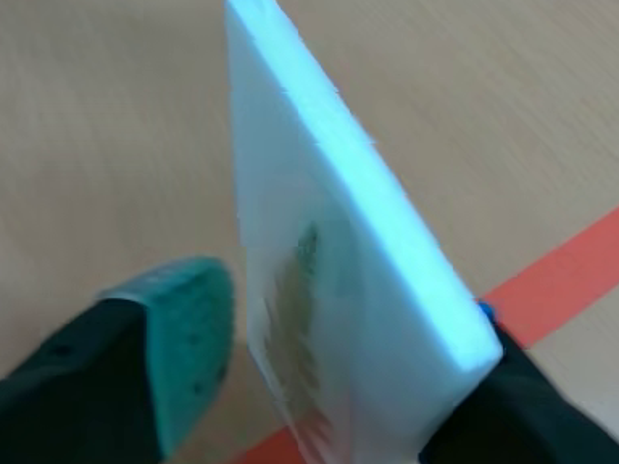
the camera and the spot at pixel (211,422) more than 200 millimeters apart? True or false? False
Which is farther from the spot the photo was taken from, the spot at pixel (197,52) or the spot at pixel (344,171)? spot at pixel (197,52)
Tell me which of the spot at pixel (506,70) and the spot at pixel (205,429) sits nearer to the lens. spot at pixel (205,429)
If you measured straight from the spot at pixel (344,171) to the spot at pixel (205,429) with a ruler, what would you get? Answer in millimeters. 116
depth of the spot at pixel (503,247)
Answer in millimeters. 200
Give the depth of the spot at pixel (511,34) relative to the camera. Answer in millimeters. 251
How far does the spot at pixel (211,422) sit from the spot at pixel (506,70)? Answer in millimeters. 168
